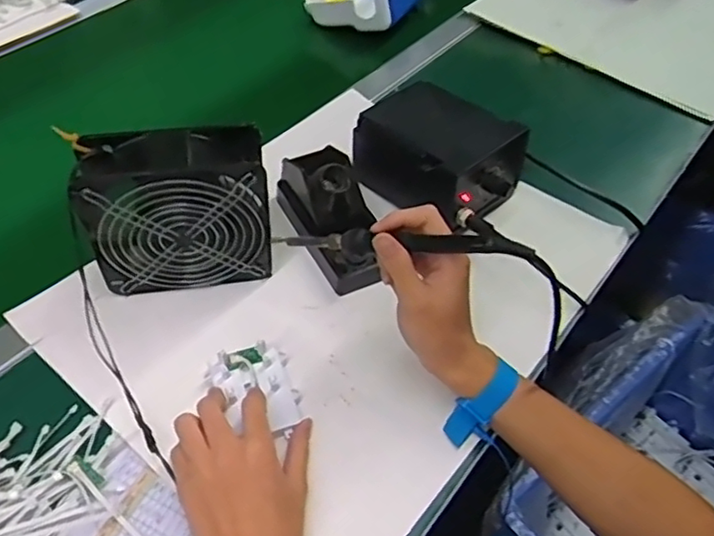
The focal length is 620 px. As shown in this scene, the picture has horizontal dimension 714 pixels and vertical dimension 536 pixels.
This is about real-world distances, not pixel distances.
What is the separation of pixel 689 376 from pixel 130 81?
929 mm

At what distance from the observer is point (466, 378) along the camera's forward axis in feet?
1.565

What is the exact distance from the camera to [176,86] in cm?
99.8

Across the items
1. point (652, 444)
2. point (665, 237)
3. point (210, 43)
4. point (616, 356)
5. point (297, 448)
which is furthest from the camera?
point (665, 237)

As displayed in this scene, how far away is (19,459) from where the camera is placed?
0.457m

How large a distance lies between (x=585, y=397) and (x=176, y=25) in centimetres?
79.2

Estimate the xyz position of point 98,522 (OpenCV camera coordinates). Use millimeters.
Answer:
(-181, 178, 428)

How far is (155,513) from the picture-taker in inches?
17.51

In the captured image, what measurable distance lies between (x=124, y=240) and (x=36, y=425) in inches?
6.30

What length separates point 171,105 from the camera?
1.013 metres

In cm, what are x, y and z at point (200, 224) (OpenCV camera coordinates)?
(-13.1, -3.7, 51.2)

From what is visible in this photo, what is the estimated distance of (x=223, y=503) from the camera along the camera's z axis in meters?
0.407

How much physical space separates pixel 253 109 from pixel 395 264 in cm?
61.6

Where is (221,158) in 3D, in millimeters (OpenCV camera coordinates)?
(-110, -89, 499)

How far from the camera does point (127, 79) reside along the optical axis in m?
1.002

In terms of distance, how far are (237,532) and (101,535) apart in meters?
0.108

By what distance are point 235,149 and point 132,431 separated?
0.241 meters

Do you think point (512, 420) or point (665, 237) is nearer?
point (512, 420)

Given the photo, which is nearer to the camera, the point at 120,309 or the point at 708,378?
the point at 120,309

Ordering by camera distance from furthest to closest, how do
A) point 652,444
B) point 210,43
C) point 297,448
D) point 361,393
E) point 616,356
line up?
point 210,43, point 652,444, point 616,356, point 361,393, point 297,448

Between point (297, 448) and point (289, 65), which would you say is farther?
point (289, 65)

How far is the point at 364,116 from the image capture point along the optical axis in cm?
62.3

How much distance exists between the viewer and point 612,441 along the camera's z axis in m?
0.463
